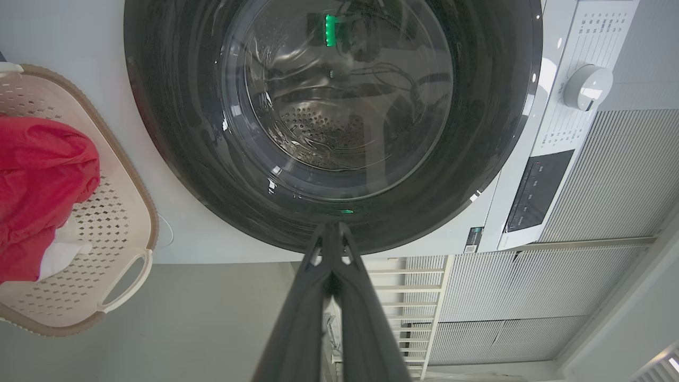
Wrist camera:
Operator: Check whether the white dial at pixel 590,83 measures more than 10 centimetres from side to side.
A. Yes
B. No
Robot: B.
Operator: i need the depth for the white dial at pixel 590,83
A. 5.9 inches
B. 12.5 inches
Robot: B.
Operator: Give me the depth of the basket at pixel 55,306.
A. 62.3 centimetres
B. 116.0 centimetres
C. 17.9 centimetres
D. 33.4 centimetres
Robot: D.
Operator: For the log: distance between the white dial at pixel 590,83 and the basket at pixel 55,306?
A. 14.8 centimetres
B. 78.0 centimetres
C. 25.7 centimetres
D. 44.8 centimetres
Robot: B.
